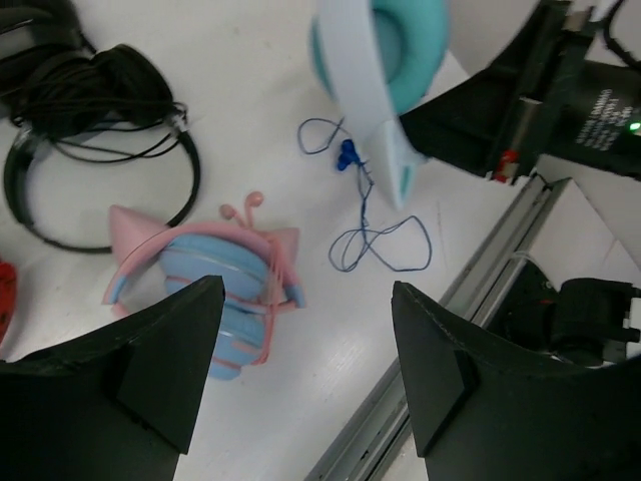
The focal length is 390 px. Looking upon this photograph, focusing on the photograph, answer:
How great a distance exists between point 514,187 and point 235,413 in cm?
50.1

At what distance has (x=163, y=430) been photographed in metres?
0.099

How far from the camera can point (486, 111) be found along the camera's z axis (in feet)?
0.796

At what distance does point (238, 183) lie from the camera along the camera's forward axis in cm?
40.9

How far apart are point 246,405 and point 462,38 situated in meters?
0.611

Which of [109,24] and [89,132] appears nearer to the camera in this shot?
[89,132]

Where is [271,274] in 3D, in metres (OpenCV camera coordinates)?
(-0.043, 0.027, 0.350)

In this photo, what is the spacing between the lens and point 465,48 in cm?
61.8

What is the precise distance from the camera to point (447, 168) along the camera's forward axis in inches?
21.33

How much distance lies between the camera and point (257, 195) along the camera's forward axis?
0.405 m

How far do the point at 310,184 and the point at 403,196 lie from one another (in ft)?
0.722

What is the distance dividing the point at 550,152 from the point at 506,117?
1.47 inches

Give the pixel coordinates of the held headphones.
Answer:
(386,60)

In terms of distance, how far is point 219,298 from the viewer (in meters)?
0.152

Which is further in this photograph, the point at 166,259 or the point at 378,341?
the point at 378,341

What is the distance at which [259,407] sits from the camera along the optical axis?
1.213 ft

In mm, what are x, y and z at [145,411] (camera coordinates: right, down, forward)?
(-40, 38, 88)

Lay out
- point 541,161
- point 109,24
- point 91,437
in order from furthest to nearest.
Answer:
point 541,161 > point 109,24 > point 91,437
